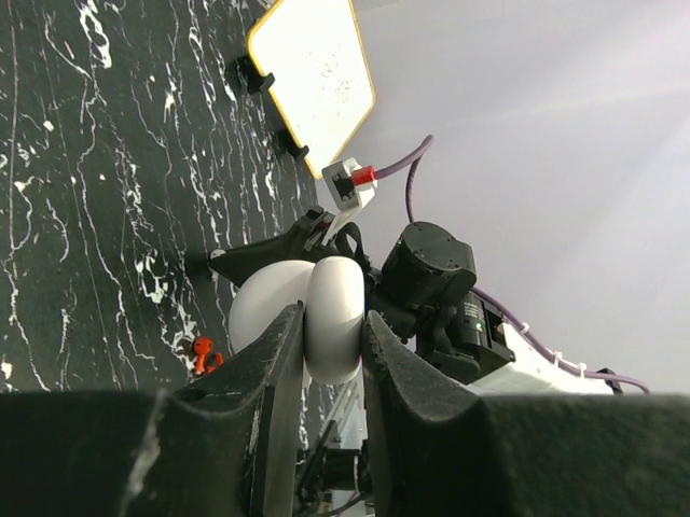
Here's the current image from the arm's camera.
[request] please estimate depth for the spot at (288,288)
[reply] Around 16.1 cm.
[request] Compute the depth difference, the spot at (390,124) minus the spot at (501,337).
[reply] Around 43.3 cm.
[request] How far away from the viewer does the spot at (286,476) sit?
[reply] Around 10.4 cm.
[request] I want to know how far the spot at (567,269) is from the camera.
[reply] Around 79.3 cm.
